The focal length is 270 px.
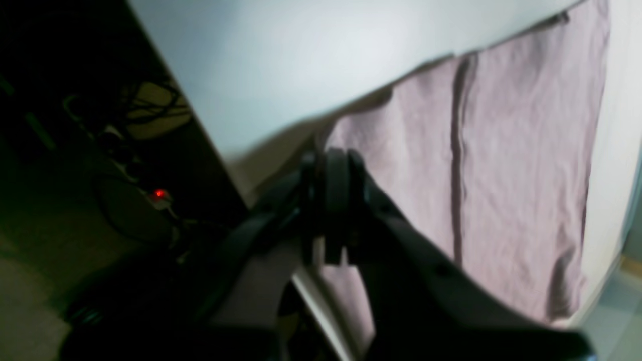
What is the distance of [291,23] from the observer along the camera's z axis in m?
0.115

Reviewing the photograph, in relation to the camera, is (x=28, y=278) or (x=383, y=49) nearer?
(x=383, y=49)

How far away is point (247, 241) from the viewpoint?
0.072m

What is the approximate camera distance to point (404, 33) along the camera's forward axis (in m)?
0.144

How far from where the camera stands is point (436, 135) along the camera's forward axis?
18.0 centimetres

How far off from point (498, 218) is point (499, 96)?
106 mm

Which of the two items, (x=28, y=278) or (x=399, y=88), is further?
(x=28, y=278)

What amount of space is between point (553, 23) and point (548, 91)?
0.052 meters

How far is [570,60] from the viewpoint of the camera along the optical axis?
23.6 cm

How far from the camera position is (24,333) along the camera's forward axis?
2.391 feet

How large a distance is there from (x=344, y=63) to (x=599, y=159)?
393 millimetres

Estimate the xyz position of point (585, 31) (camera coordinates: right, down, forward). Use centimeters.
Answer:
(23.0, -13.4, 23.6)

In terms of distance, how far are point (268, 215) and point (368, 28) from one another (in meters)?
0.107

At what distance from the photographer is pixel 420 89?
0.528 feet

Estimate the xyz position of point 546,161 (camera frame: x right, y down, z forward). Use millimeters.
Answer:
(213, -21, 261)

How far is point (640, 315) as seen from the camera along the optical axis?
70.8cm

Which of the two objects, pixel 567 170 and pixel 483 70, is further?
pixel 567 170

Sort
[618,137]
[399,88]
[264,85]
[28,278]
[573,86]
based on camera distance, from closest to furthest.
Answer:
[264,85] < [399,88] < [573,86] < [618,137] < [28,278]

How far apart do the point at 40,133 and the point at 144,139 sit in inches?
7.27

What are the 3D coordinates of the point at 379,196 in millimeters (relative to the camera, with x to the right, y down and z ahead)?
(18, 4, 92)

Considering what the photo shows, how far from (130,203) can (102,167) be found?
0.119m

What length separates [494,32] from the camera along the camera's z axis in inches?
7.04

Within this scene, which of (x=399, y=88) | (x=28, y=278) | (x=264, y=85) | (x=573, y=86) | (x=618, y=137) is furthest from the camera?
(x=28, y=278)
